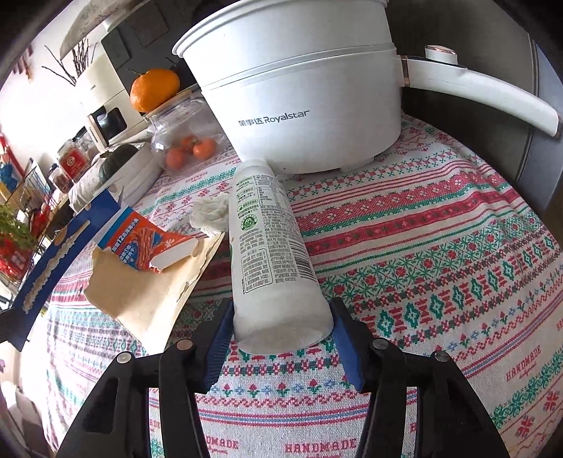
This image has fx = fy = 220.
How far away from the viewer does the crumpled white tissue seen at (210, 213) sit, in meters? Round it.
About 0.17 m.
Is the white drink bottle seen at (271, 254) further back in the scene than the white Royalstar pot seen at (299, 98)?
No.
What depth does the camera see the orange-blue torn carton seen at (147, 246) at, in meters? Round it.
Close to 0.22 m.
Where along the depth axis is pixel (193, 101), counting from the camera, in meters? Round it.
0.25 m or so.
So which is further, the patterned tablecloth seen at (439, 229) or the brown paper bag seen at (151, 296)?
I think the brown paper bag.
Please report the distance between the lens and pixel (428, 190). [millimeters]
157 mm.
